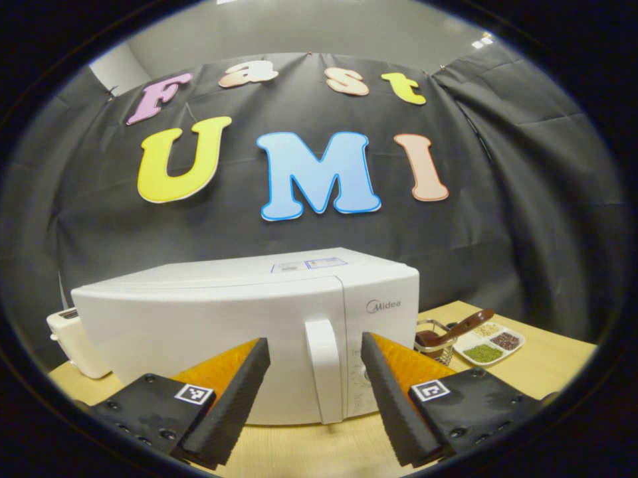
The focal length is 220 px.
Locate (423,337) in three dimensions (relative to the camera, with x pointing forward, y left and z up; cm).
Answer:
(29.3, -17.8, -18.8)

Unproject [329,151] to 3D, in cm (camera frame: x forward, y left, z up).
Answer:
(62.7, -3.5, 32.0)

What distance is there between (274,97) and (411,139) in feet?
1.831

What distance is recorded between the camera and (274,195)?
587mm

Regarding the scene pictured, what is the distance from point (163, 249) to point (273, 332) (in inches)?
21.30

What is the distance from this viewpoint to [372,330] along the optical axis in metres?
0.182

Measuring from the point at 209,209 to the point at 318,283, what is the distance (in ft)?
1.624

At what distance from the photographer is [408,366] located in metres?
0.089

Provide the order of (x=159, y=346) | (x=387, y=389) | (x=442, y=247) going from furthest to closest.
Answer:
(x=442, y=247) → (x=159, y=346) → (x=387, y=389)

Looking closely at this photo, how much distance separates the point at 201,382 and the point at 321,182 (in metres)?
0.615

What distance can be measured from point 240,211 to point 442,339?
58.2cm

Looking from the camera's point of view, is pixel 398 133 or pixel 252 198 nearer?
pixel 252 198

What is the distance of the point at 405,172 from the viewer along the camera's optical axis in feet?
2.236

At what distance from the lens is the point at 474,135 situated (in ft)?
2.532

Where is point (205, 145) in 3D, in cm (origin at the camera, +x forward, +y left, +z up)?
(53.7, 35.0, 33.5)

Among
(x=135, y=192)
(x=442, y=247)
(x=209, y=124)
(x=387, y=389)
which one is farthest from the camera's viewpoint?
(x=442, y=247)

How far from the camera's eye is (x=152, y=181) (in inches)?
19.34

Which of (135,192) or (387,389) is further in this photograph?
(135,192)

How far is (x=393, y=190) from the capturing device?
0.664m

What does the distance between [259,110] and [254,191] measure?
356 mm

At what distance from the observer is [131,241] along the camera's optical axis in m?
0.470

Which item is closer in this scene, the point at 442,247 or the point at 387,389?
the point at 387,389

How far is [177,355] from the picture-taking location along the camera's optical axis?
147 mm
